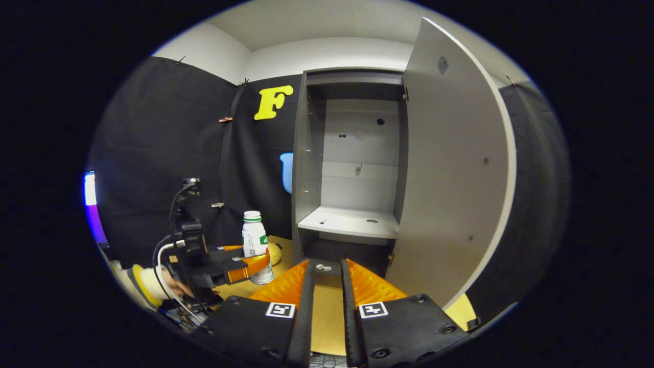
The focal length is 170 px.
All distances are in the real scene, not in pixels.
A straight line from pixel (422,123) to pixel (236,124) would be 1.119 m long.
Seen from the camera, pixel (324,285) lies at a depth of 0.577 m.
Out of pixel (217,148) and pixel (426,240), the one further from the camera is pixel (217,148).
The real-world distance between pixel (324,285) and pixel (394,219) is approximately 0.438 m.
The distance separating pixel (217,148) and pixel (400,134) is roughly 1.103 m.
The camera sees pixel (394,219) at a depth of 0.636 m.
Of pixel (236,124) and pixel (400,134), the more distant from the viewpoint is pixel (236,124).
From the lens, pixel (422,123) is about 0.325 m away.
